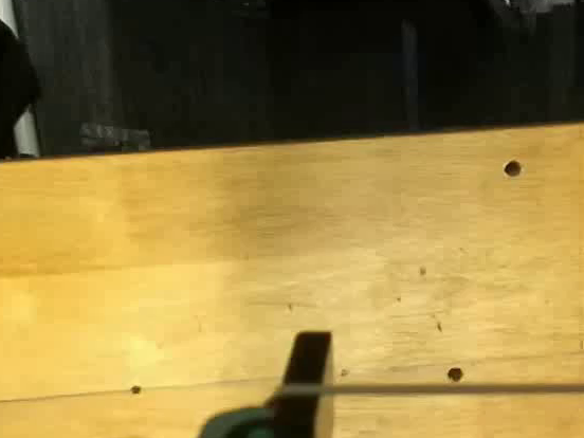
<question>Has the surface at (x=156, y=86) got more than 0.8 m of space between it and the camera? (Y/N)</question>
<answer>Y</answer>
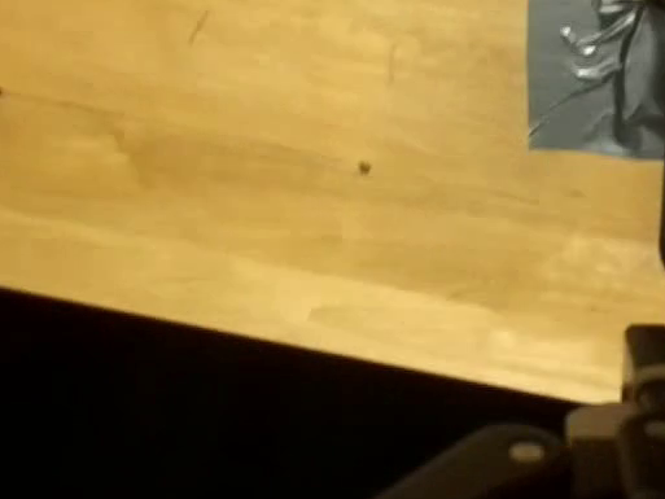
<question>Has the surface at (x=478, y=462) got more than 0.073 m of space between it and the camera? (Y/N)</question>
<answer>Y</answer>
